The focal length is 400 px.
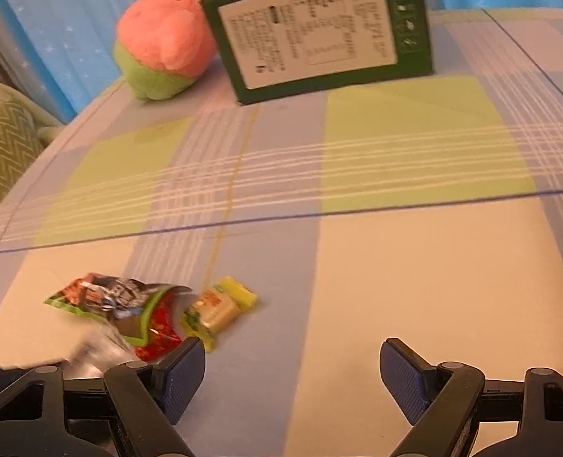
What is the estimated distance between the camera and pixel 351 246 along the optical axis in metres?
0.24

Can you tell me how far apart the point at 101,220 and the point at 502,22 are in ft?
1.70

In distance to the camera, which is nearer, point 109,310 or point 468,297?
point 468,297

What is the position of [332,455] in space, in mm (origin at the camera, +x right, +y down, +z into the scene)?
(22, 100, 162)

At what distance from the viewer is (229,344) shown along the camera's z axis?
22.0 cm

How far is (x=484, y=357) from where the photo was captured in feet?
0.56

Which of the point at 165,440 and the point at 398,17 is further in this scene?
the point at 398,17

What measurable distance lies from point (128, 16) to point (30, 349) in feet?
1.34

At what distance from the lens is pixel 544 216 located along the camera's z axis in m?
0.21

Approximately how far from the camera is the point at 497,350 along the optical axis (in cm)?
17.1

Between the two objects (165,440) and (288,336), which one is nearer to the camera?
(165,440)

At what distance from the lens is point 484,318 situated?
0.18 m

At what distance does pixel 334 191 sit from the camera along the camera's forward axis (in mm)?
281

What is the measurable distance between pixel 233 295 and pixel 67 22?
3.649 feet

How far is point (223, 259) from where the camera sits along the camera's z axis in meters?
0.27

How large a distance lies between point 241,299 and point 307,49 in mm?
250

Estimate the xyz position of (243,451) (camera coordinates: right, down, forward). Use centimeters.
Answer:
(-1.8, 10.5, 17.4)

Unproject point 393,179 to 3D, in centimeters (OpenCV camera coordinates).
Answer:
(7.6, -3.4, 27.3)

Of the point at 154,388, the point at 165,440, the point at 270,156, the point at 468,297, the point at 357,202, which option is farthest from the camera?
the point at 270,156

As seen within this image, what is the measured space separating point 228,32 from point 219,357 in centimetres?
29.5

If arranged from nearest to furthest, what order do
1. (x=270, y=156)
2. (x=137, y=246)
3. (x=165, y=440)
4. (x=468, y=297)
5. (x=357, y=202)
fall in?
(x=165, y=440)
(x=468, y=297)
(x=357, y=202)
(x=137, y=246)
(x=270, y=156)

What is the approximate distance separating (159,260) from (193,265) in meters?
0.03

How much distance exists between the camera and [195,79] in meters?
0.49
